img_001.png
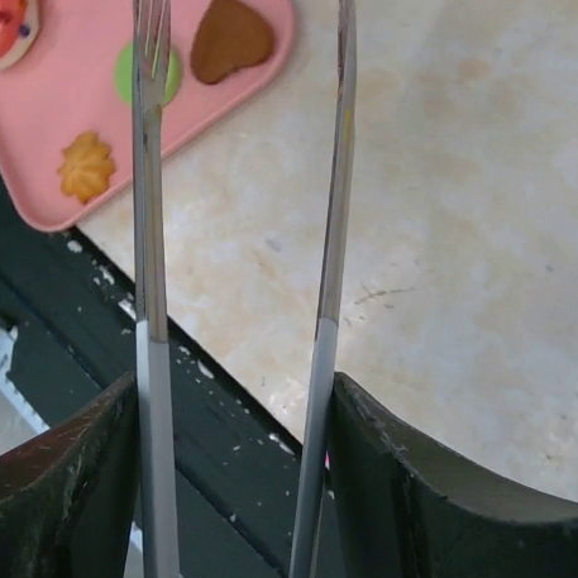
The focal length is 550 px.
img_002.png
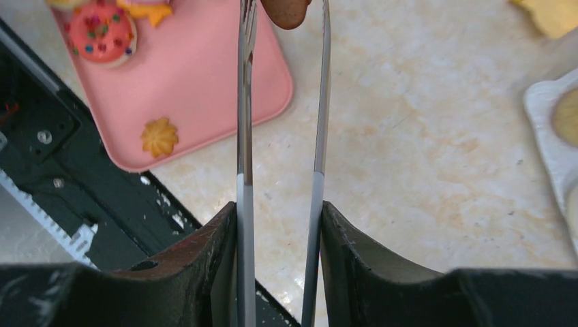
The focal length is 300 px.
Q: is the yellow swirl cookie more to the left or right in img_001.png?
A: left
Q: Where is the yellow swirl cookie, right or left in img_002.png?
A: right
